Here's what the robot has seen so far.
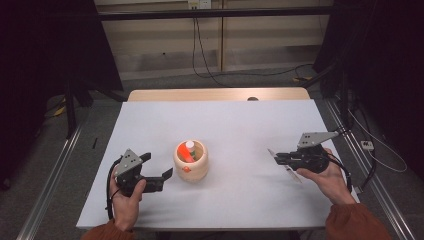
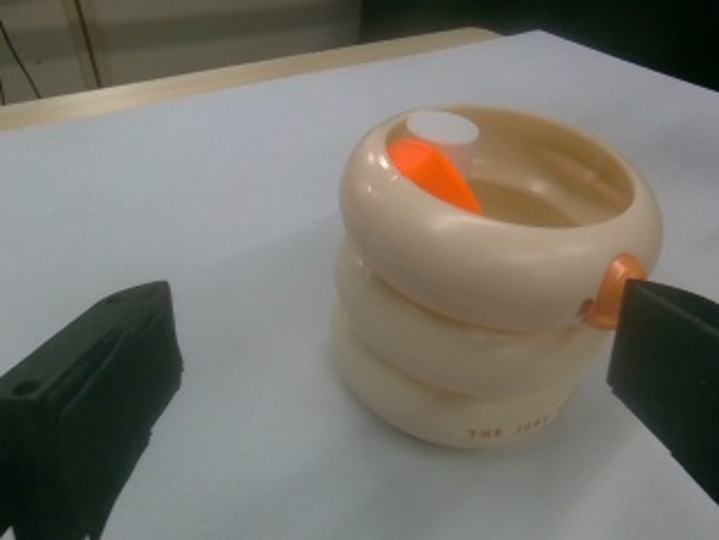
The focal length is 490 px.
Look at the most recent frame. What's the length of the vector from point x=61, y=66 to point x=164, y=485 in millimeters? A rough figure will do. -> 1440 millimeters
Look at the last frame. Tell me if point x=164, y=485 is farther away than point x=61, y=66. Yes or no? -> No
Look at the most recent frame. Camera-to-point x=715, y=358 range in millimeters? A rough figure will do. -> 68 millimeters
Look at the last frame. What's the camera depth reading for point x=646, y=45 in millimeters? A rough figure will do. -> 736 millimeters
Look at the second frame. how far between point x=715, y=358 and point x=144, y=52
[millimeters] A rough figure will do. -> 1610 millimeters
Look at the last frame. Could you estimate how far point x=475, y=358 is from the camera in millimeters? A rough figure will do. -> 148 millimeters
